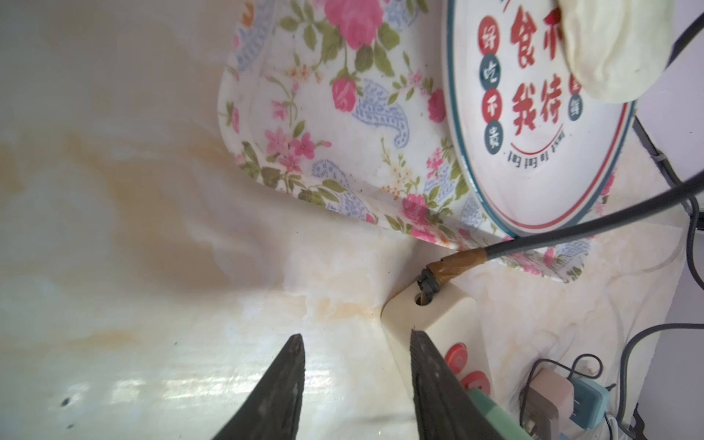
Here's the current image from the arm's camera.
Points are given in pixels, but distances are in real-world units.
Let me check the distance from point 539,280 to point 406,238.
16.7 cm.

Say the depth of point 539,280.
22.4 cm.

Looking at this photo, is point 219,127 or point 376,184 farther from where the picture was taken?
Point 376,184.

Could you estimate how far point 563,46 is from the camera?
16.7 cm.

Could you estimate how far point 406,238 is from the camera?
14.3 cm.

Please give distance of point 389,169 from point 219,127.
7.7 cm.

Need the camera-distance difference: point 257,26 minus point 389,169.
-3.6 cm.

